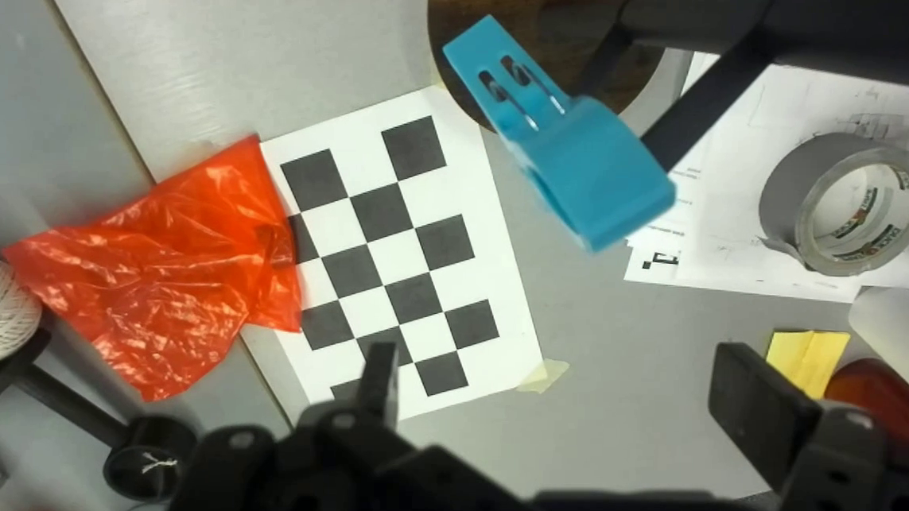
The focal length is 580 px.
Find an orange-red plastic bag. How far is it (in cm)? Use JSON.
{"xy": [156, 276], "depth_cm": 44.6}
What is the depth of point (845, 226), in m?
0.487
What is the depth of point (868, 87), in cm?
44.0
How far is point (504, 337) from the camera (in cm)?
51.6
